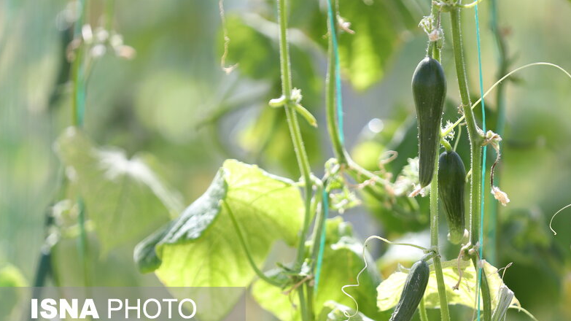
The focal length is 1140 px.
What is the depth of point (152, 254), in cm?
116.8
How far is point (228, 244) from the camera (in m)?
1.253
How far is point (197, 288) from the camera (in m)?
1.252
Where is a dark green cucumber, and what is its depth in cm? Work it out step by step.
Location: (429, 112)
Endpoints: (426, 185), (429, 57)
Apparent size = sqrt((429 - 426)**2 + (185 - 57)**2) = 128 px
Actual size ~ 10.9 cm
Distance from the camera = focal length * actual size / apparent size = 1140 * 10.9 / 128 = 97.1 cm
